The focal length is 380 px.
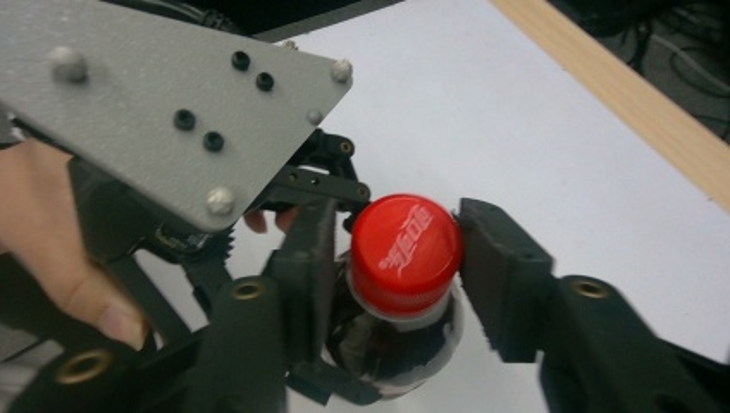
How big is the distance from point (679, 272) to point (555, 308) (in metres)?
0.322

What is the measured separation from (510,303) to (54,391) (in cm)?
9.0

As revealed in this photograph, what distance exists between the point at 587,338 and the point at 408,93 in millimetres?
375

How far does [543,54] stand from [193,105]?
1.569ft

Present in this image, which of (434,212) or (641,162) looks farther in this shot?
(641,162)

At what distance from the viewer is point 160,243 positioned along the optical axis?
96 millimetres

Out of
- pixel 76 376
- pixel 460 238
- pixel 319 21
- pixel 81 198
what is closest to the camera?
pixel 76 376

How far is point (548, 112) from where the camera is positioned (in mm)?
399

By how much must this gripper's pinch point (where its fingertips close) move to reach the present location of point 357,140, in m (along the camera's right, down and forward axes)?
(-0.016, -0.074, 0.271)

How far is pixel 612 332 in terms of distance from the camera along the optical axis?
0.069 meters

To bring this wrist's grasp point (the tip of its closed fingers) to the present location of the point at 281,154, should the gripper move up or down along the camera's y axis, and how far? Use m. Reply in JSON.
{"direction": "up", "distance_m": 0.017}

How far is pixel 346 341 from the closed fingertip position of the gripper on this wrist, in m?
0.048

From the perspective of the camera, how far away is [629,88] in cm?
44.2

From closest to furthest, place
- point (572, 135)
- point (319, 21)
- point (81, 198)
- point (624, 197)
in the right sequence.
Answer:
point (81, 198), point (624, 197), point (572, 135), point (319, 21)

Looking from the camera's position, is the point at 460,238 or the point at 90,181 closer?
the point at 90,181

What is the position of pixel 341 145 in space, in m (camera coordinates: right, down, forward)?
(-0.010, -0.028, 0.171)

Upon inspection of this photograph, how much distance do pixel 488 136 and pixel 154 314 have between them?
355 mm

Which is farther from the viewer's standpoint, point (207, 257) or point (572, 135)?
point (572, 135)

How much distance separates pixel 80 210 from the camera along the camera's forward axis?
89 millimetres

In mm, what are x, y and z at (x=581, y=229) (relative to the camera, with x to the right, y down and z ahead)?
(194, 21, 333)

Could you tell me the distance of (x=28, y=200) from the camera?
0.390 feet

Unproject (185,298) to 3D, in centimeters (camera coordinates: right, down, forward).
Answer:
(-14.5, 7.5, 30.2)

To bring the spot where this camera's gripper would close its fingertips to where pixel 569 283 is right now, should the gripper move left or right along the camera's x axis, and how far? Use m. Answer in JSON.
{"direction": "right", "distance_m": 0.037}

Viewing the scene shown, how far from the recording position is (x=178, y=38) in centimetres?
6.7

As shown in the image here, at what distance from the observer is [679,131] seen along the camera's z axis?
411 millimetres

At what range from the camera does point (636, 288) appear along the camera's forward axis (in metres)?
0.307

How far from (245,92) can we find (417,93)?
1.195 ft
